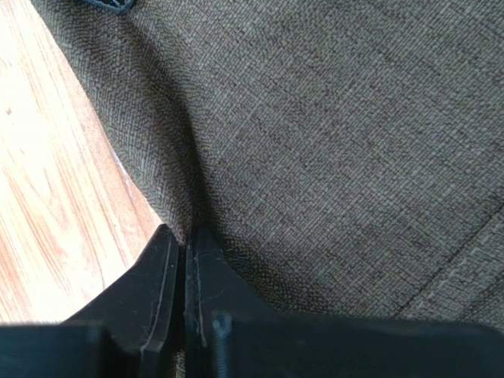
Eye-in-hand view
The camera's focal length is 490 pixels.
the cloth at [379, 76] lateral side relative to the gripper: right
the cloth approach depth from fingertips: 1.1 centimetres
